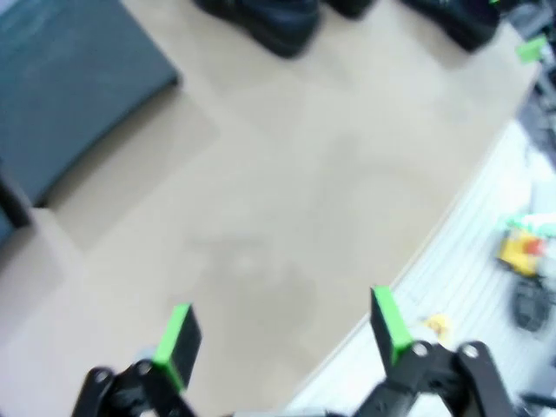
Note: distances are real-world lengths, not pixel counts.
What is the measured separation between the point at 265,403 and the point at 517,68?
751 millimetres

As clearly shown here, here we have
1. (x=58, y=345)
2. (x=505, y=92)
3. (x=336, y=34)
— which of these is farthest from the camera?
(x=505, y=92)

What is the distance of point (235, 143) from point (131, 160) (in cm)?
12.6

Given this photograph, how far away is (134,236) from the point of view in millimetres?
330

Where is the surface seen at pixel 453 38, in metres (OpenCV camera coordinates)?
(0.310, -0.311, 0.439)

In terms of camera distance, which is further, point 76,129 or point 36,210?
point 36,210

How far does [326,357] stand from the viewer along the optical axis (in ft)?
1.14

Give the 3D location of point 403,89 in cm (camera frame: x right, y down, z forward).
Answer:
(18.0, -18.1, 40.9)

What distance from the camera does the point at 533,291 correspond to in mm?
541

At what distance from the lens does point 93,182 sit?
33.0 cm

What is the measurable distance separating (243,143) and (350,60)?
199 millimetres

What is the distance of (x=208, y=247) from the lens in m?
0.34

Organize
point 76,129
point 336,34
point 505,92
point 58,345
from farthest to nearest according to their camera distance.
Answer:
point 505,92 > point 336,34 > point 58,345 > point 76,129

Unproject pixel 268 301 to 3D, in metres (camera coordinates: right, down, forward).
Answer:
(-0.012, 0.098, 0.345)

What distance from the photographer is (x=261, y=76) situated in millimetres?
378

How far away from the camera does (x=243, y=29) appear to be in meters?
0.38

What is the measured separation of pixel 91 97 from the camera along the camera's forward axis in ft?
0.88

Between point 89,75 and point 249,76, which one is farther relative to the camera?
point 249,76

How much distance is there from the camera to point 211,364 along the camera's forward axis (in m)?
0.32

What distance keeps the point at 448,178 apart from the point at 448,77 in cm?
17.6

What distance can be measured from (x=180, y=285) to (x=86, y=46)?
28.8 centimetres

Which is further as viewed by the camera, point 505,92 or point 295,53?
point 505,92

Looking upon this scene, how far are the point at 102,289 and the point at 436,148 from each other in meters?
0.47
